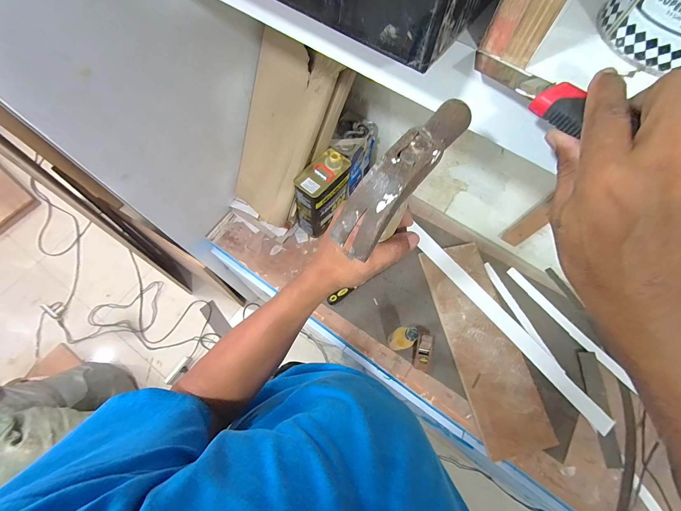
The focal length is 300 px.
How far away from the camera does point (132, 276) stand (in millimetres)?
1812

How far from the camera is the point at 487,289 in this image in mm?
971

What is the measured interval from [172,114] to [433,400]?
100.3 cm

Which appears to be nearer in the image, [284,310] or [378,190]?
[378,190]

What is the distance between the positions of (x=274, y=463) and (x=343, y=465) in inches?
2.38

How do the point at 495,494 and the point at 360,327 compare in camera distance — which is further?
the point at 495,494

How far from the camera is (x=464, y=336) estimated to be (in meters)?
0.908

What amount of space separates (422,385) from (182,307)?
149.4cm

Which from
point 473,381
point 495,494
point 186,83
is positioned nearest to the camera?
point 186,83

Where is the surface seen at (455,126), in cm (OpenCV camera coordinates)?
(8.0, -9.0, 20.7)

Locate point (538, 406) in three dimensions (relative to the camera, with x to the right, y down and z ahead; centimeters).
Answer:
(56.3, 42.9, 84.4)

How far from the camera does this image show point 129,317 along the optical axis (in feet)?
5.842

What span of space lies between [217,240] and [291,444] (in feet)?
2.924

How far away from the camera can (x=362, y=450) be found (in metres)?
0.280

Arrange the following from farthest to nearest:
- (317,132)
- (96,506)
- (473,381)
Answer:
(473,381) → (317,132) → (96,506)

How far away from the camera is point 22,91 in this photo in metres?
0.456

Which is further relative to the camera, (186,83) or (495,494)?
(495,494)

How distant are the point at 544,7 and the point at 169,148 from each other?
2.540ft

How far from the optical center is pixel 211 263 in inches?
43.79

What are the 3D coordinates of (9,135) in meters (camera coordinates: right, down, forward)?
(-1.147, -0.416, 1.036)

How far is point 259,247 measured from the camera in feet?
3.369

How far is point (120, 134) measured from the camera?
0.617 metres

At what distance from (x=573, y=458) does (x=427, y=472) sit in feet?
2.852
